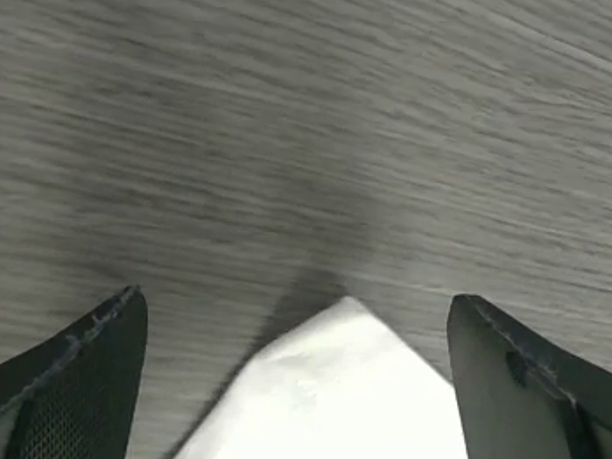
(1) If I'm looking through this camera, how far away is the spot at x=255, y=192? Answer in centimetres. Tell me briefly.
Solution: Somewhere near 16.1 cm.
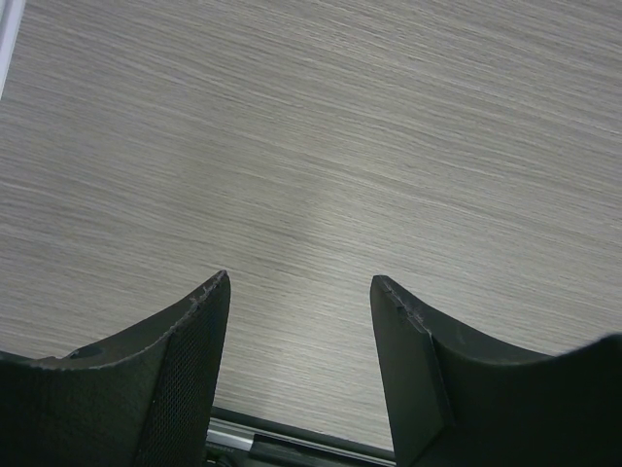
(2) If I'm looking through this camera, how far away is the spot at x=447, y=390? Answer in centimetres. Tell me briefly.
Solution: Somewhere near 7.3 cm.
